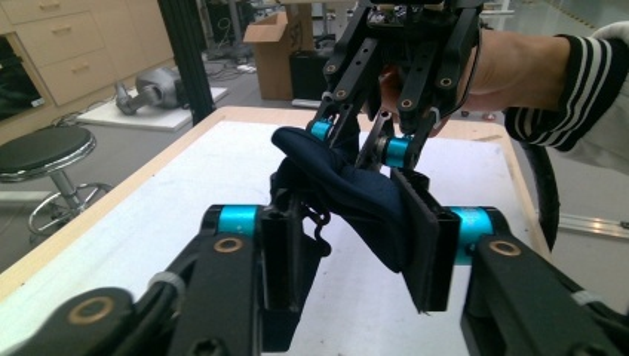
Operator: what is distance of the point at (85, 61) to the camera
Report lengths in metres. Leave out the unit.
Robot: 2.458
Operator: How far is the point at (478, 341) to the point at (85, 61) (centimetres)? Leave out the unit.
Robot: 313.4
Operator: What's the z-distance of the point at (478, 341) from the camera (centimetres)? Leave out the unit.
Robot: 6.8
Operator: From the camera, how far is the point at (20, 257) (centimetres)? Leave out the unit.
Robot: 125.0
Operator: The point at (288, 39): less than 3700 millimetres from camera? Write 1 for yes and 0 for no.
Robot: 1
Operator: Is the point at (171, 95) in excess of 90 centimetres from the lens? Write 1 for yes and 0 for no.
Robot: 1
